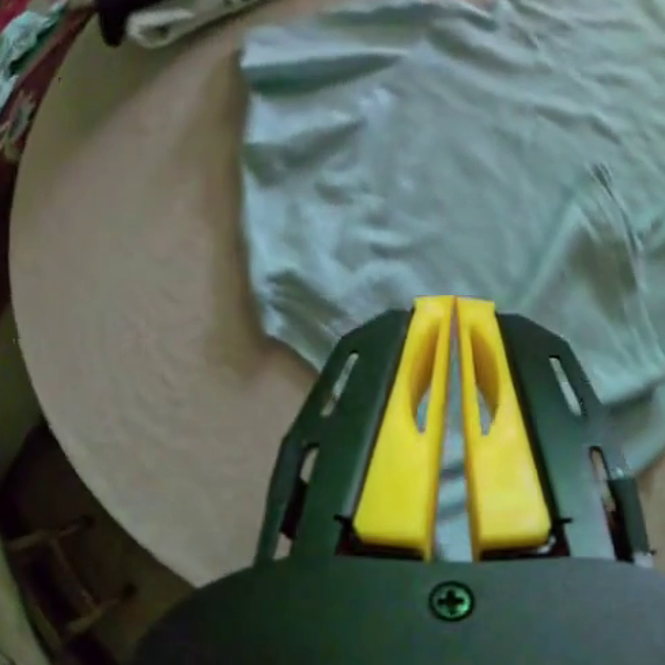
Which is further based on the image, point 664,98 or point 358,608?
point 664,98

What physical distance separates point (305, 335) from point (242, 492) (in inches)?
4.04

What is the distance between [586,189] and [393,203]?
125 millimetres

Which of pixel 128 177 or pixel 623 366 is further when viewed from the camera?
pixel 128 177

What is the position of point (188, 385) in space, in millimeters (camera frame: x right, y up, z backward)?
(-92, -33, -241)

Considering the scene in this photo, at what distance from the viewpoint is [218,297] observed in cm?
24.3

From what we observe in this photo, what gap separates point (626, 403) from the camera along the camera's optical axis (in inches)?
6.47

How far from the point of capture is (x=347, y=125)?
0.234m

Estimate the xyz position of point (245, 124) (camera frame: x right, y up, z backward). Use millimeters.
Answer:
(-73, 149, -262)

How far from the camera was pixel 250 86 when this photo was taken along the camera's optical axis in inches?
10.07

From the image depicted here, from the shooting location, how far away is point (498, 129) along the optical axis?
0.694 ft

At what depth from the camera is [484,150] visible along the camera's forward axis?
0.212m

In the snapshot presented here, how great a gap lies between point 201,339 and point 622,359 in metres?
0.251

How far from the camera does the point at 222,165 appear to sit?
25.9cm

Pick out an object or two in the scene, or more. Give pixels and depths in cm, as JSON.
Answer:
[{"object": "bed", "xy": [138, 295], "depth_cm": 26.2}]

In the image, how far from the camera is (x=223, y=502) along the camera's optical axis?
0.227 metres

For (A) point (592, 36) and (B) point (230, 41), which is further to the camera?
(B) point (230, 41)

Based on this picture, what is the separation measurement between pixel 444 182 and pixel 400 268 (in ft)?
0.202
